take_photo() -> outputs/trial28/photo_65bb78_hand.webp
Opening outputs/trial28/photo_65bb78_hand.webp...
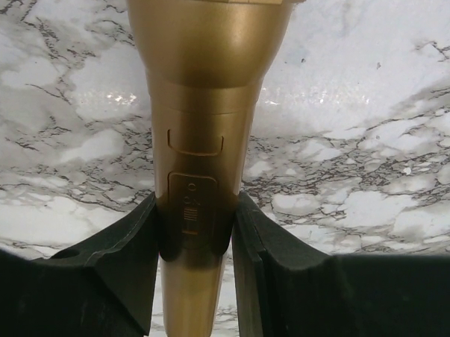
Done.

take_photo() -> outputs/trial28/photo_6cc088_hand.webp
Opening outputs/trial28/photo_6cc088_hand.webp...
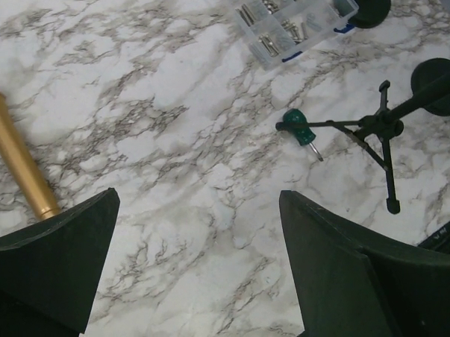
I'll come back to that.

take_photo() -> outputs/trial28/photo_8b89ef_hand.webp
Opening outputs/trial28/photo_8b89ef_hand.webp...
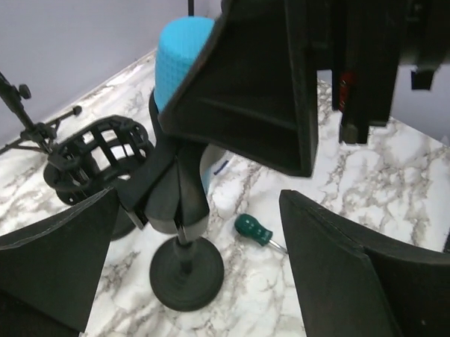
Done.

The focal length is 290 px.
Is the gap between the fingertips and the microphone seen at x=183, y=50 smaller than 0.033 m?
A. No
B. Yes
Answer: A. No
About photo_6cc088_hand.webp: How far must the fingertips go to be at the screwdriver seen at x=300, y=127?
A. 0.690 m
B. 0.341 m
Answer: B. 0.341 m
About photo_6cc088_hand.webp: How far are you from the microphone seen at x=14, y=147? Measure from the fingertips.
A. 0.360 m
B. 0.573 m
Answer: A. 0.360 m
